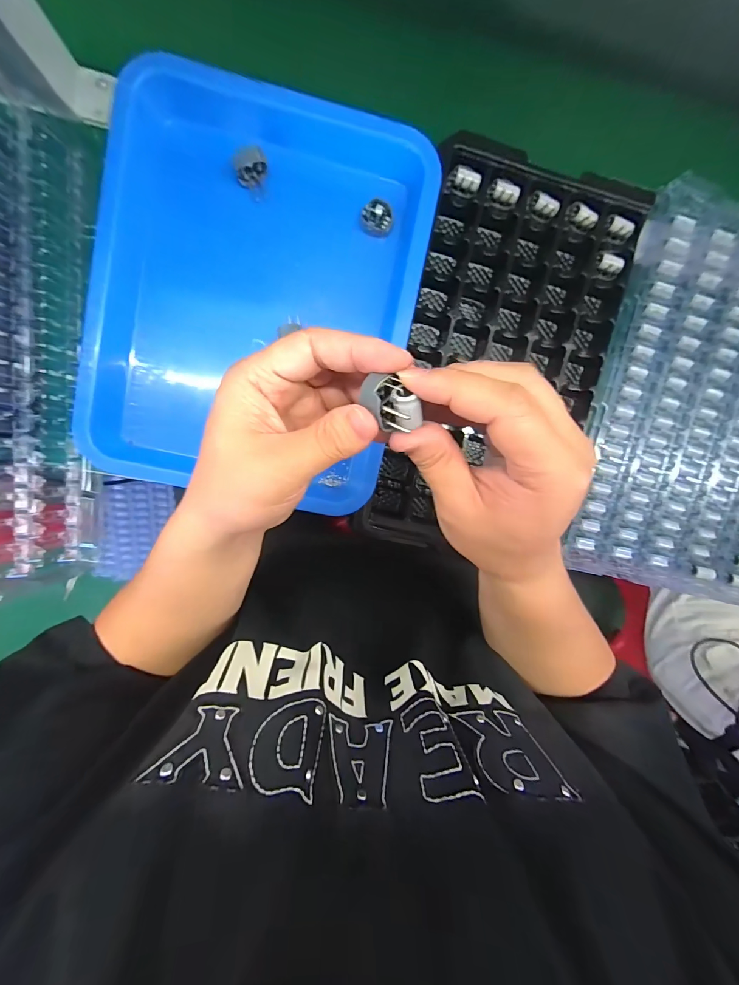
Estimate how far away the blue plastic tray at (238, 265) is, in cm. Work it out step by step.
Endpoints: (252, 79), (183, 487)
True size ~ 37.8 cm
Apparent size = sqrt((252 - 183)**2 + (487 - 79)**2) = 414 px
Focal length ~ 370 px
Distance from the camera = focal length * true size / apparent size = 370 * 37.8 / 414 = 33.8 cm
